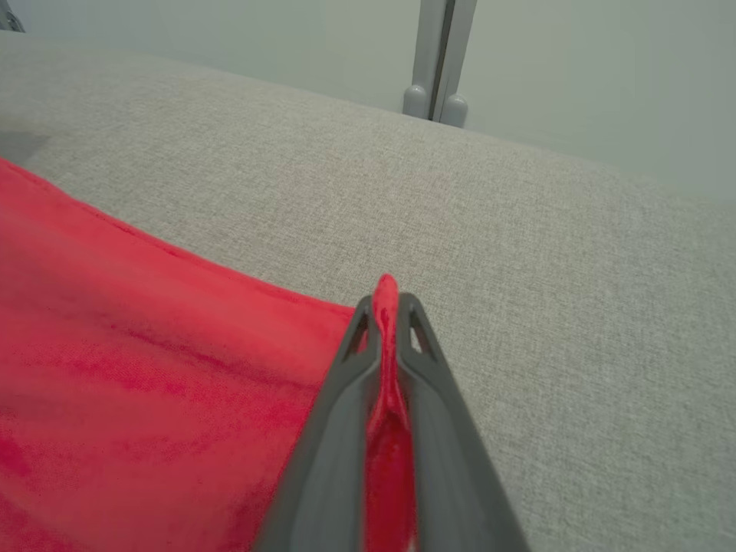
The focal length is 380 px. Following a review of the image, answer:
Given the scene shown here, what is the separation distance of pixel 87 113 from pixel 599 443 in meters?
0.367

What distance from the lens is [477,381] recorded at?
15.3 cm

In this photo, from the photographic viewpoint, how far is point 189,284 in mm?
160

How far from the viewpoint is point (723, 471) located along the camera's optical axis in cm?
13.6

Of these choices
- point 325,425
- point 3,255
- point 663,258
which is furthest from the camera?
point 663,258

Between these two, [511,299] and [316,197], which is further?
[316,197]

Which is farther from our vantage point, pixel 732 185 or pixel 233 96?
pixel 732 185

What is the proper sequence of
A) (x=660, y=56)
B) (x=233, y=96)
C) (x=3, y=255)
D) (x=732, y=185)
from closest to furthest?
(x=3, y=255), (x=233, y=96), (x=660, y=56), (x=732, y=185)

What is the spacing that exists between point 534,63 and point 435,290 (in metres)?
0.530

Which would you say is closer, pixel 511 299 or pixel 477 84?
pixel 511 299

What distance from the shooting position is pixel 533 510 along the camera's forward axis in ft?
0.410

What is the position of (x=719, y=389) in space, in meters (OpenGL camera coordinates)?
(0.155, -0.050, -0.158)

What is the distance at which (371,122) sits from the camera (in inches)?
11.54

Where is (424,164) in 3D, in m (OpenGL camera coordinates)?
(0.039, 0.076, -0.257)

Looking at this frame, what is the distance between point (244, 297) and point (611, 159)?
644mm

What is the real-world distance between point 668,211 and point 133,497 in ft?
1.066

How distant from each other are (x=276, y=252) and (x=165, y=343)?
6.8cm

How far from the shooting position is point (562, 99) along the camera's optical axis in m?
0.564

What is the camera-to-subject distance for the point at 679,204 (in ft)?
0.848

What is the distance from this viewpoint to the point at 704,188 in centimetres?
55.9

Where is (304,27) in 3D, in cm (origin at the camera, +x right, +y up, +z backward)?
(-10.8, 42.5, -64.3)

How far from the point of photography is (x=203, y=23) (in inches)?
27.72

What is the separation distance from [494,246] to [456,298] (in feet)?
0.151
